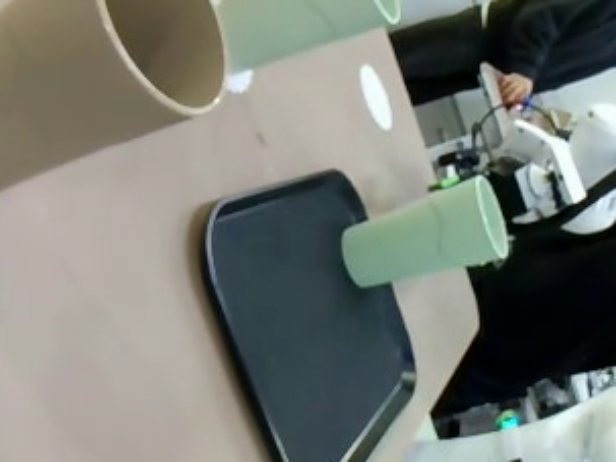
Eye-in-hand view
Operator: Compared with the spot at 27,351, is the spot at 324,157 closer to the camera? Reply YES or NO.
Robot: NO
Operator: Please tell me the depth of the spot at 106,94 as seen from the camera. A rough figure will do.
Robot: 0.26 m
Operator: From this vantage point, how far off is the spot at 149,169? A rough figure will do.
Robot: 0.52 m
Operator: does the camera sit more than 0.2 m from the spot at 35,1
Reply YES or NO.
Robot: YES
